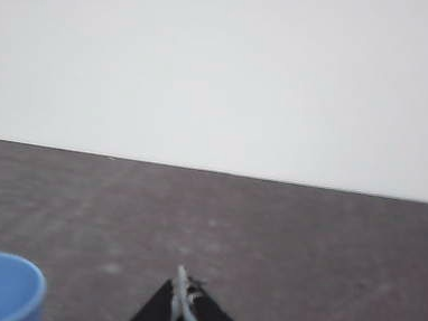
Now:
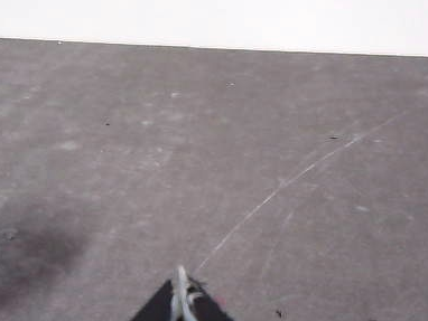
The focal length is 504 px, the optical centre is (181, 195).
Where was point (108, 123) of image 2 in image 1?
[149, 247]
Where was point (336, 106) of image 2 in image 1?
[365, 251]
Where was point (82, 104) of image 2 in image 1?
[127, 225]
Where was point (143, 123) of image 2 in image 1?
[183, 251]
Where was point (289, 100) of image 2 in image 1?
[320, 239]
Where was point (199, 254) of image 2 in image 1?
out of view
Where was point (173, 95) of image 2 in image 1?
[211, 223]
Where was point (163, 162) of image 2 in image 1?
hidden
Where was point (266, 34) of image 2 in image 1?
[301, 169]
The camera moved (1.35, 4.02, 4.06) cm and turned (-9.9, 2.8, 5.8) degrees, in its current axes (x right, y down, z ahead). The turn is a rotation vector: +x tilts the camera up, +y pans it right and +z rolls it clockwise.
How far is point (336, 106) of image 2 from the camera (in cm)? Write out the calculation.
Same point in image 1: (365, 251)
Lens distortion: small
Without the rotation = (365, 251) rotated by (9.9, -2.8, -5.8) degrees = (338, 146)
Shift in y = 146 − 106 = 40 px
Pixels from centre = 146 − 195 = -49 px
Depth = (focal length × move down − pixels from centre × move ahead) / shift = (504 × 4.02 − (-49) × 4.06) / 40 = (2026.08 − (-198.94)) / 40 = 2225.02 / 40 = 55.6 cm
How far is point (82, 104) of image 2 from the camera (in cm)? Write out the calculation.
Same point in image 1: (127, 225)
Lens distortion: small
Without the rotation = (127, 225) rotated by (9.9, -2.8, -5.8) degrees = (101, 144)
Shift in y = 144 − 104 = 40 px
Pixels from centre = 144 − 195 = -51 px
Depth = (focal length × move down − pixels from centre × move ahead) / shift = (504 × 4.02 − (-51) × 4.06) / 40 = (2026.08 − (-207.06)) / 40 = 2233.14 / 40 = 55.8 cm
